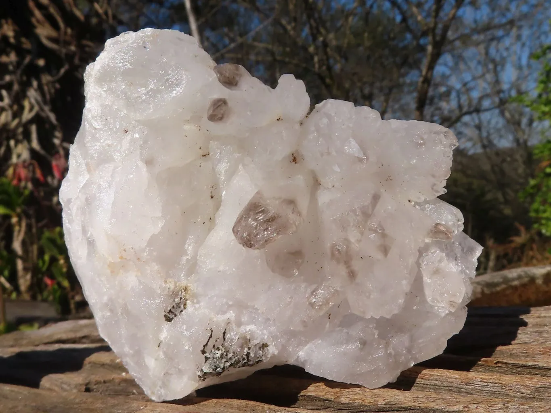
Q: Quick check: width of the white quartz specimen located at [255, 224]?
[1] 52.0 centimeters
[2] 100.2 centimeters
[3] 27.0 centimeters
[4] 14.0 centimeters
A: [4]
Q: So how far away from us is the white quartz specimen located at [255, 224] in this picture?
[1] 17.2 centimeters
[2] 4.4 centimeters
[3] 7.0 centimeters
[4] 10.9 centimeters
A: [1]
